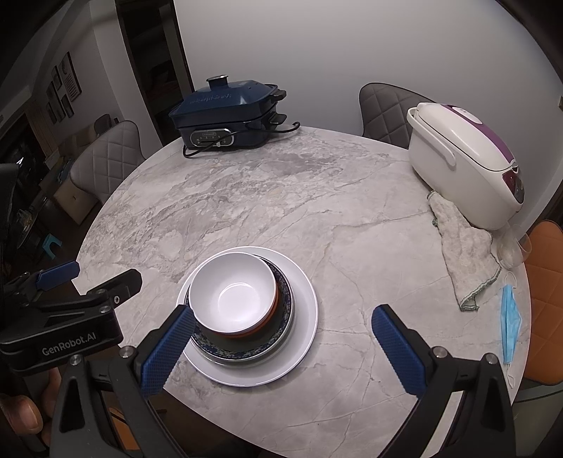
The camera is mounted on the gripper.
- Along the viewing direction, how far away is pixel (157, 268), in inches?
- About 15.1 inches from the camera.
- How far does pixel (339, 276) lie from the point of view of this shot, in inches?
- It's 13.5 inches away.
- What is the distance between the camera and pixel (329, 311), in inches?
- Around 12.3 inches.
- Find which of pixel (204, 255) and pixel (156, 208) lies farther from the camera.
- Pixel (156, 208) is further.
